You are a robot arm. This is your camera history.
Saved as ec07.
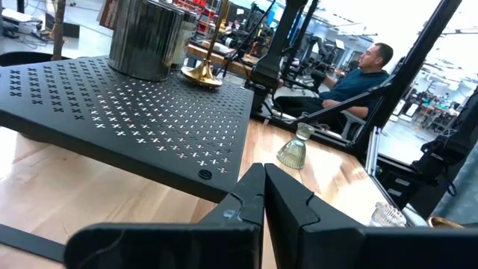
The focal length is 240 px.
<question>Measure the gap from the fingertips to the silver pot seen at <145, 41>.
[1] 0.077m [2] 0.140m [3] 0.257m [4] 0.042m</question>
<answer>3</answer>
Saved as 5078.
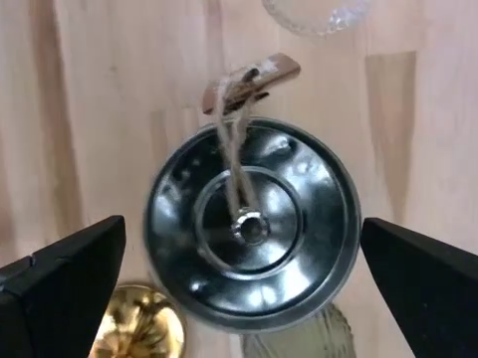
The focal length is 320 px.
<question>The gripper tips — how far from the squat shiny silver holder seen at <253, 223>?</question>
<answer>0.006m</answer>
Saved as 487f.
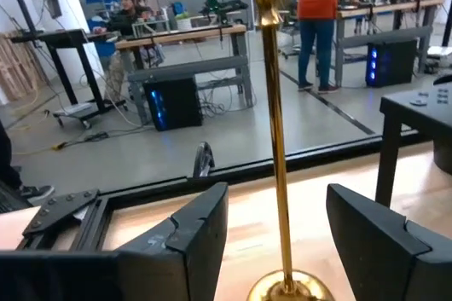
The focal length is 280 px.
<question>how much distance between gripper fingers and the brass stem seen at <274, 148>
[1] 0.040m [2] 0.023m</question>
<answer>1</answer>
